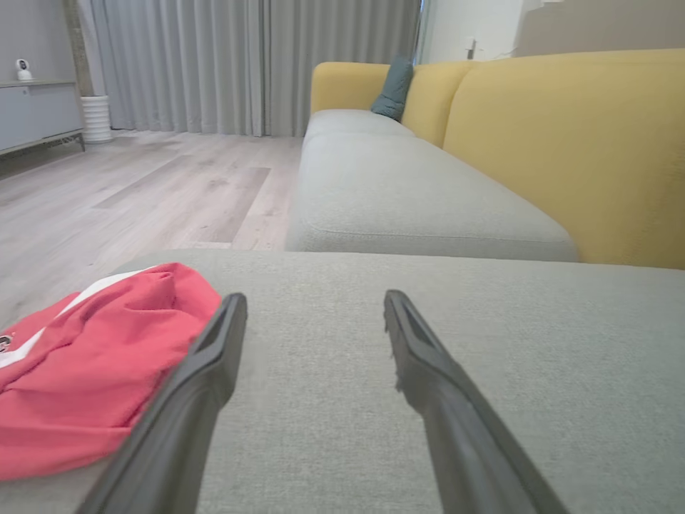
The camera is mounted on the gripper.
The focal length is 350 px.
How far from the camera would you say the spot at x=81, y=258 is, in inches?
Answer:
44
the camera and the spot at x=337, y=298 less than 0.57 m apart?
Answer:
yes
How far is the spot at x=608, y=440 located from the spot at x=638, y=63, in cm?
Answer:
77
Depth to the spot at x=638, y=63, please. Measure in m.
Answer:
0.69
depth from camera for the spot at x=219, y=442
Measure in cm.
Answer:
21
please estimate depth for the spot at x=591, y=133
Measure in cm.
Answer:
75
